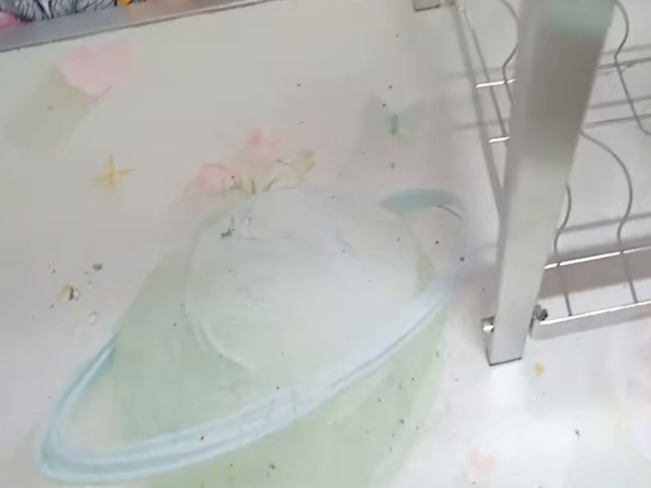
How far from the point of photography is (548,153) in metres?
0.182

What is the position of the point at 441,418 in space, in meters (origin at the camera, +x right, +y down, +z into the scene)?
(0.068, 0.092, 0.369)

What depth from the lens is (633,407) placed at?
347mm

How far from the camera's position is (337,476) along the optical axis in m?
0.371

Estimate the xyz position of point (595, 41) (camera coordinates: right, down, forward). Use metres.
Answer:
(0.064, -0.045, 0.140)

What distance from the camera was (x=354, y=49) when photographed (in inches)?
18.97

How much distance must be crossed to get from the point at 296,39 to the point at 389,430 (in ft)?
0.916

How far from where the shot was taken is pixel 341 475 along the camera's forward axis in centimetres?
37.0

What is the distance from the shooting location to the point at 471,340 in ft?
1.251

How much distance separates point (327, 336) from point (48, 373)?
16.3 cm

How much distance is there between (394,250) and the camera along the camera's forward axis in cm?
41.3

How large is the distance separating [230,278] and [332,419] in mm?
107

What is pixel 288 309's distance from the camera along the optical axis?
413 millimetres

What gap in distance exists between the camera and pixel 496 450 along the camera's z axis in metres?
0.356

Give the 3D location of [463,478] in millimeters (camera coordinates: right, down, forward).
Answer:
(78, 119, 355)

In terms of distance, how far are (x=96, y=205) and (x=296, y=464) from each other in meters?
0.213

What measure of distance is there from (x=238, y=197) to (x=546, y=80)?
1.046 ft

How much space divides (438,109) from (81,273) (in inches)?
9.92
